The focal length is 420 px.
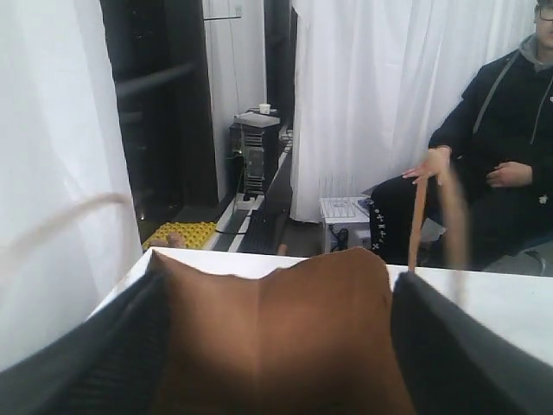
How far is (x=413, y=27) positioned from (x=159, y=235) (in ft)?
4.566

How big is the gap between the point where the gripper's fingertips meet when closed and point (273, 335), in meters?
0.156

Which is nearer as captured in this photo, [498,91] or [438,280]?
[438,280]

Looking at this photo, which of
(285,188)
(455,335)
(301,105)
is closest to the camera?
(455,335)

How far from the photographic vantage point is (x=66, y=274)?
63.8cm

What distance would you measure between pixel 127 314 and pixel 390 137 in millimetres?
1954

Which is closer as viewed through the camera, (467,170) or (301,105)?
(467,170)

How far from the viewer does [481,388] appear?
0.236 ft

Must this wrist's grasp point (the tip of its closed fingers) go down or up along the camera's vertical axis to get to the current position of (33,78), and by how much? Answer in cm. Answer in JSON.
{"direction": "up", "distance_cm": 17.2}

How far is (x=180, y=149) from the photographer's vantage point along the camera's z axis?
6.767 feet

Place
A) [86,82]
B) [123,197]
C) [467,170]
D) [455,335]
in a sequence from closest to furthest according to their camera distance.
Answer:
1. [455,335]
2. [86,82]
3. [123,197]
4. [467,170]

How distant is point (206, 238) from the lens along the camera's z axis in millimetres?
1825

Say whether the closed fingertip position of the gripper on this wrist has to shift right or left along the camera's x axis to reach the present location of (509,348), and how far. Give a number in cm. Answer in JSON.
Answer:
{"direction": "right", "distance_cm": 4.2}

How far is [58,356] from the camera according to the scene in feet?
0.248

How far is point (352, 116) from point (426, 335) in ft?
6.232

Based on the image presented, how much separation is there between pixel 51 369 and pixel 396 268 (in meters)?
0.668

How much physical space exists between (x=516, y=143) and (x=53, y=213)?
126.2 cm

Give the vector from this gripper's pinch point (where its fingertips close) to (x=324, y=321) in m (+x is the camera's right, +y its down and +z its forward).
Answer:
(0.028, 0.049, 0.141)

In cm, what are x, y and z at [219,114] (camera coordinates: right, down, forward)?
(-27.7, -36.4, 210.0)

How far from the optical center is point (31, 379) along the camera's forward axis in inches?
2.68

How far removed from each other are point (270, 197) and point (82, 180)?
5.104 feet

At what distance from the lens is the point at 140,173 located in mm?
1932

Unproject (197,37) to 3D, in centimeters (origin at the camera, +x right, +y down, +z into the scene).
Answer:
(-34.3, -66.4, 188.6)

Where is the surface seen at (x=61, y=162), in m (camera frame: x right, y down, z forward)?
(-0.303, -0.036, 0.609)

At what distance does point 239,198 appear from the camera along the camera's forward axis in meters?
2.202

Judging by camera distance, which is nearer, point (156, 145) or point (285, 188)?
point (156, 145)

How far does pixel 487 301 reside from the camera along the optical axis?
24.18 inches
